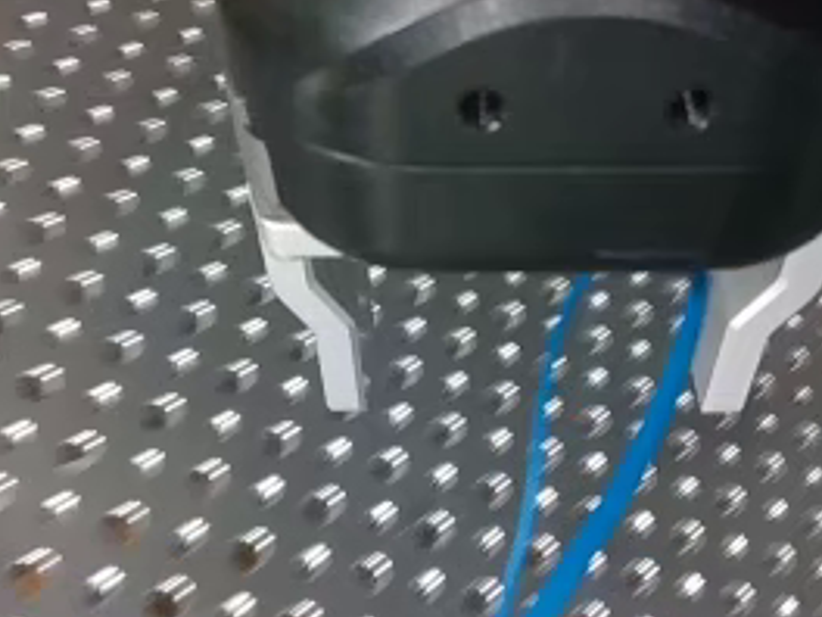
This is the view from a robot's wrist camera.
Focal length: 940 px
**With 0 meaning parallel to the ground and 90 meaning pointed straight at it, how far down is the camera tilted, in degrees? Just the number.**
52

